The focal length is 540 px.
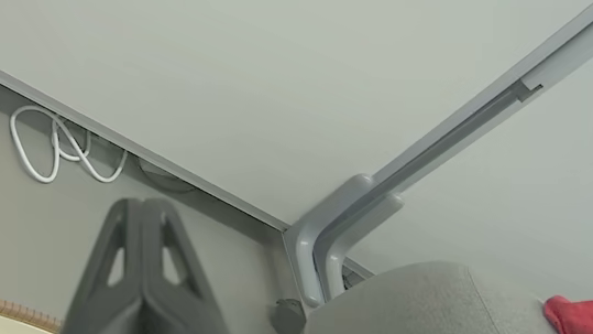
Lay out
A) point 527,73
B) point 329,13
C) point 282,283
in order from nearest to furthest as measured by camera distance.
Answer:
point 329,13 → point 527,73 → point 282,283

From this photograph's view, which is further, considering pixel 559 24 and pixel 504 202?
pixel 504 202

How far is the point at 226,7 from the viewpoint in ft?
2.324

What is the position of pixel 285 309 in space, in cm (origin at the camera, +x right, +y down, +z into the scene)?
(-1.9, 23.9, 91.9)

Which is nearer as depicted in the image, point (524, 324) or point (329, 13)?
point (524, 324)

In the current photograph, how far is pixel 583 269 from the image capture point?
1.221 metres

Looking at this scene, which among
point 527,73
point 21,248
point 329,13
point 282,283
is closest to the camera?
point 21,248

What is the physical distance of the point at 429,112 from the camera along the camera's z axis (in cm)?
88.9

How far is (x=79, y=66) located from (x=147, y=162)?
0.844ft

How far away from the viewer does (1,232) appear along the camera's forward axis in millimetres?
618

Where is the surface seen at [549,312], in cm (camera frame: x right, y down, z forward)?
(28.0, 16.6, 68.5)

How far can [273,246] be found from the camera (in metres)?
1.071

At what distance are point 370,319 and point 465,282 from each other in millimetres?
115

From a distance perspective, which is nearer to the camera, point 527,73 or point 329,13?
point 329,13

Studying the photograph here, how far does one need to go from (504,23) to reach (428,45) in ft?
0.323

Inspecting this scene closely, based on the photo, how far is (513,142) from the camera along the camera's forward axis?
37.76 inches

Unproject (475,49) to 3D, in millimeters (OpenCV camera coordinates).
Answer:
(242, -164, 828)

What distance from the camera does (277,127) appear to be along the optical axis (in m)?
0.855

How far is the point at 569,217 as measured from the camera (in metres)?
1.108

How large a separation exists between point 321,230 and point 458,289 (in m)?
0.379

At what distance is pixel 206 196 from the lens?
1018mm

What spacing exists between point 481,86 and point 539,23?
0.109 meters

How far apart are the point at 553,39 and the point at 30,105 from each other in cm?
77.9
